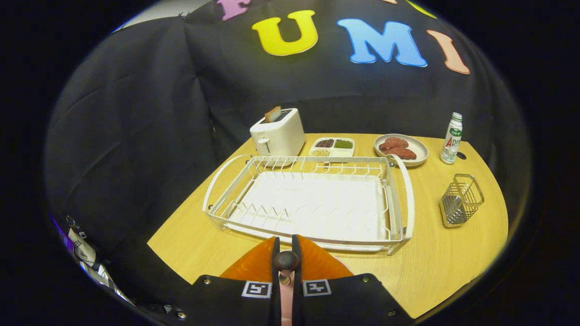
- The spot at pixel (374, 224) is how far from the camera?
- Close to 28.4 centimeters.
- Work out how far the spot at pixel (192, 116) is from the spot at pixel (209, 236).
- ~78.0 centimeters
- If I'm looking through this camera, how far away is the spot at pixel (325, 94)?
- Its depth is about 67.6 centimeters.
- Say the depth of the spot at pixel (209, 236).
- Estimated at 33.5 centimeters.
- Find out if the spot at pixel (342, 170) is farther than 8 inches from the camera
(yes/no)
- yes
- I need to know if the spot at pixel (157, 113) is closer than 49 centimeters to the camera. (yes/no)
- no
